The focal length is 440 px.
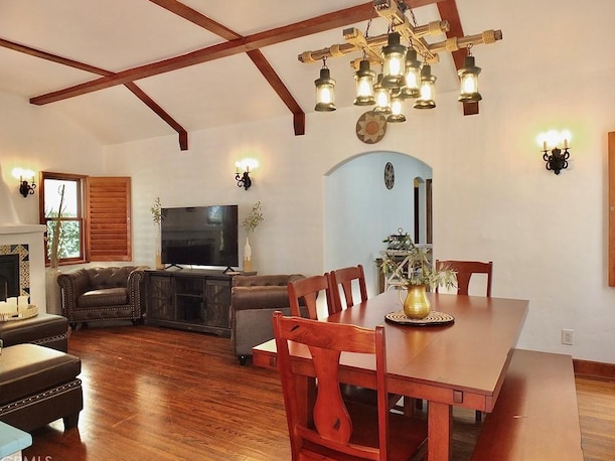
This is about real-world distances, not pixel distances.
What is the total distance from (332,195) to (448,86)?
196 cm

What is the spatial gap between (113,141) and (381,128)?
14.9ft

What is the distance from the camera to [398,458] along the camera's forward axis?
1.75 m

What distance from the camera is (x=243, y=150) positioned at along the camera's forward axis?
6009mm

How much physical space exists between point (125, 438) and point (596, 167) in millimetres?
4332

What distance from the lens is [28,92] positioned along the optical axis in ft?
19.5

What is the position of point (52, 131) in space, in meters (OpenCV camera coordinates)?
(-3.71, -1.44, 6.46)

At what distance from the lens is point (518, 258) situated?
4.24 meters

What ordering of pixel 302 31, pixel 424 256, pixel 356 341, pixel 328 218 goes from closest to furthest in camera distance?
pixel 356 341 → pixel 424 256 → pixel 302 31 → pixel 328 218

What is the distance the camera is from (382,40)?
231 centimetres

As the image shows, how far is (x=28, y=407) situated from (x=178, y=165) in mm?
4307

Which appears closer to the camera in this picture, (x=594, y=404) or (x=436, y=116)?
(x=594, y=404)

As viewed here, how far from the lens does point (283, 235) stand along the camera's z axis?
18.8ft

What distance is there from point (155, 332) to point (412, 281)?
4.27 metres

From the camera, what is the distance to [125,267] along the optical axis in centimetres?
656

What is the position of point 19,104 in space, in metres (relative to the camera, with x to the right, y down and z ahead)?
(-3.93, -1.73, 6.06)

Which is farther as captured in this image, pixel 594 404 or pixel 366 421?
pixel 594 404

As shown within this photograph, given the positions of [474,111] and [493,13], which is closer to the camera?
[493,13]

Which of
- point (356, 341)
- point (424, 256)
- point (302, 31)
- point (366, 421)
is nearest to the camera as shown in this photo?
point (356, 341)

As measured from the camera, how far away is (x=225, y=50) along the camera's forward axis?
4.47m

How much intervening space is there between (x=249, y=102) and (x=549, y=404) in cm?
455

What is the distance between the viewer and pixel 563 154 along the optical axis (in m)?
3.94

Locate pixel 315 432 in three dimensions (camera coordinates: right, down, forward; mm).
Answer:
(33, 825, 1801)
